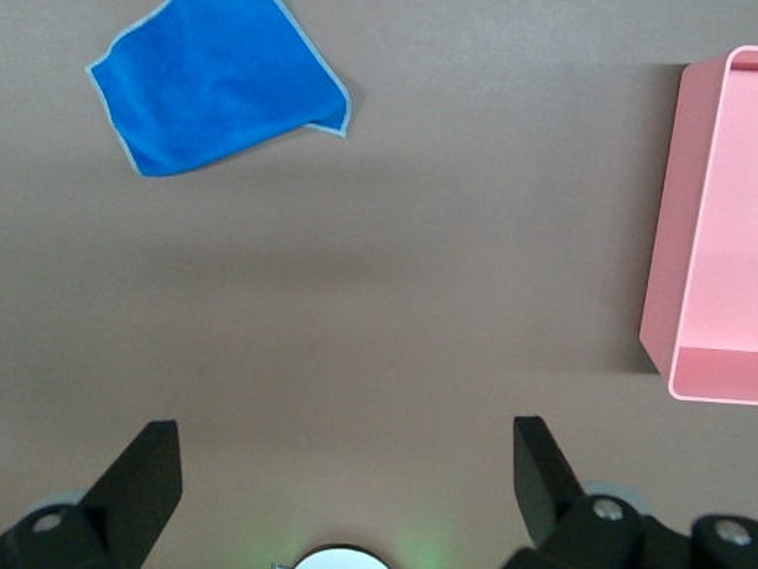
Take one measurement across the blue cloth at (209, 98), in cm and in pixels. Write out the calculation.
Actual size ≈ 22.9 cm
Endpoints: (129, 157), (302, 31)
Apparent size = √((302 - 129)² + (157 - 31)²) = 214 px
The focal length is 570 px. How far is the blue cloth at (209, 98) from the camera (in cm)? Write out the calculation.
Distance = focal length × actual size / apparent size = 570 × 22.9 / 214 = 61.0 cm
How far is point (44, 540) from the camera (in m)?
0.098
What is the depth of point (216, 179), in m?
0.615
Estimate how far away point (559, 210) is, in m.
0.599
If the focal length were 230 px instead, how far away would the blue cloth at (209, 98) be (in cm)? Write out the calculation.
Distance = focal length × actual size / apparent size = 230 × 22.9 / 214 = 24.6 cm
